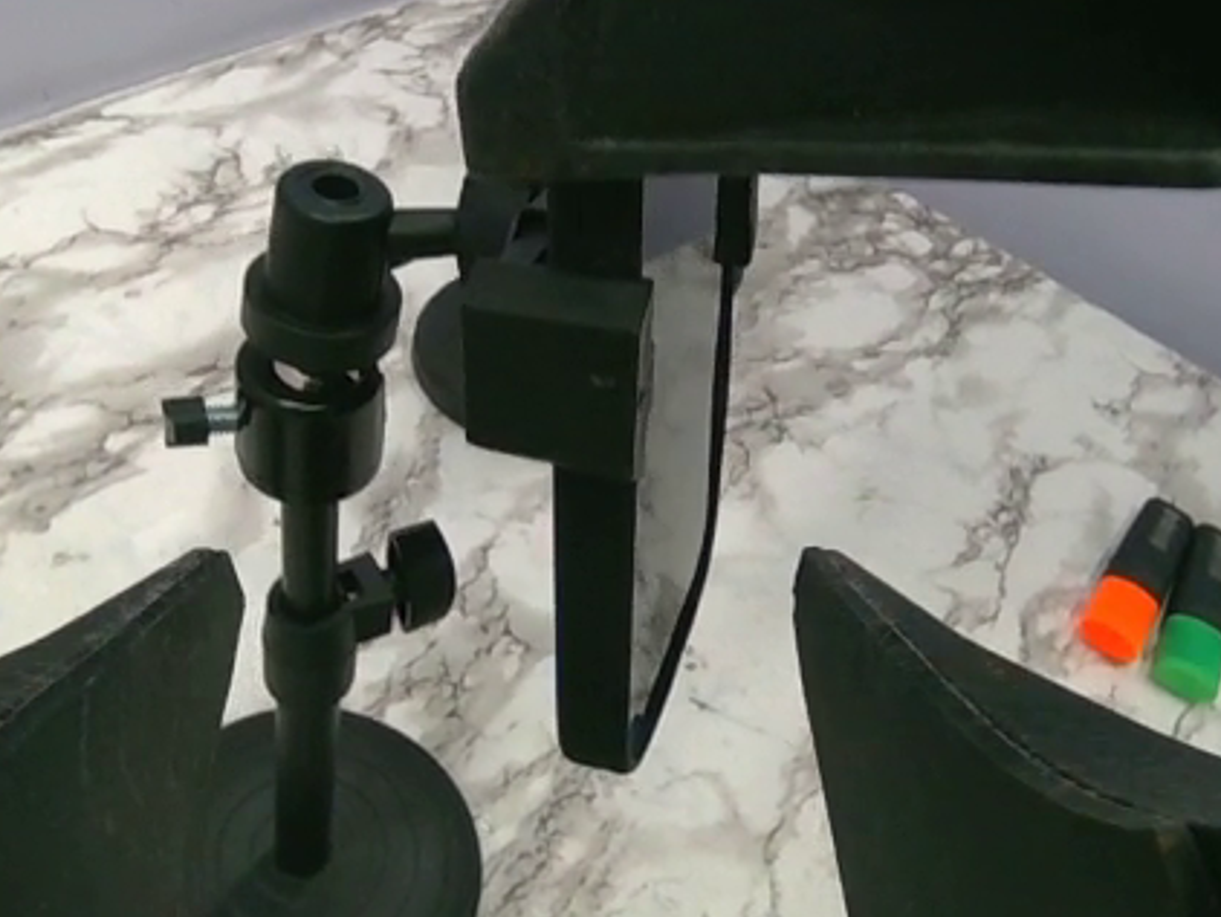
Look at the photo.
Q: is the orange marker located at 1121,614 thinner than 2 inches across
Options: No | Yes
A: Yes
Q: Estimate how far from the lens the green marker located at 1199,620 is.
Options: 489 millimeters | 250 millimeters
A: 489 millimeters
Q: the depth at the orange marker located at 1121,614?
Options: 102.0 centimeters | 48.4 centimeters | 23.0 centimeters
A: 48.4 centimeters
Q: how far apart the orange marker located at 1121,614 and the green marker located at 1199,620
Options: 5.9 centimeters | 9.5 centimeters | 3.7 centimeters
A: 3.7 centimeters
